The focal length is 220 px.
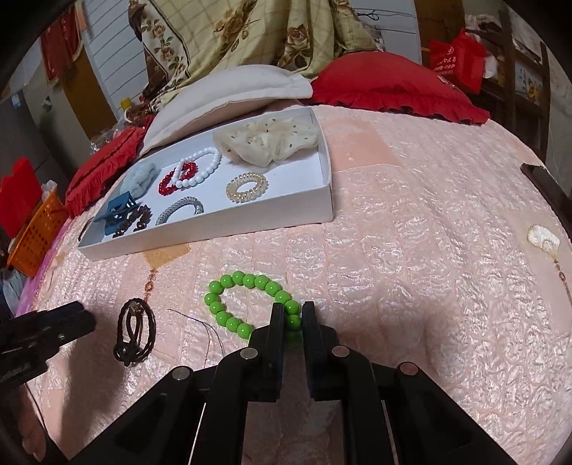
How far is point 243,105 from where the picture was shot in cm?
34.8

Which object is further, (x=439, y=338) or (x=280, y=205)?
(x=280, y=205)

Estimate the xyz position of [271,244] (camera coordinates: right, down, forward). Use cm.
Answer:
(-1.2, -0.7, 16.6)

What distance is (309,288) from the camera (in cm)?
13.6

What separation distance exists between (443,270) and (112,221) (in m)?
0.38

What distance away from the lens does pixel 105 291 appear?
0.595 feet

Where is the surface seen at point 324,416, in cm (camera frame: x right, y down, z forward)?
(1.9, 8.3, 8.9)

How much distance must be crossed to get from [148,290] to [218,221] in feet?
0.30

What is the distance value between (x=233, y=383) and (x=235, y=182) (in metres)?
0.20

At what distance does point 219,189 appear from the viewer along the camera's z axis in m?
0.23

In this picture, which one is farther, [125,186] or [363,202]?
[125,186]

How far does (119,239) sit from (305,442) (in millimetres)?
236

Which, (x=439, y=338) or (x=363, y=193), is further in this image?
(x=363, y=193)

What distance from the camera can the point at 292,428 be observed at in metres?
0.09

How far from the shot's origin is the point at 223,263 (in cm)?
16.6

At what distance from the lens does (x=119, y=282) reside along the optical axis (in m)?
0.18

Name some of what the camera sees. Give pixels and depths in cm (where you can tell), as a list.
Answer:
- pink bedspread (411,268): 12.6 cm
- cream scrunchie (268,141): 21.2 cm
- white bead bracelet (202,166)
- green bead bracelet (250,300)
- coiled hair tie (247,187)
- red bracelet (169,190)

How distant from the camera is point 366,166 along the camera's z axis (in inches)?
7.80
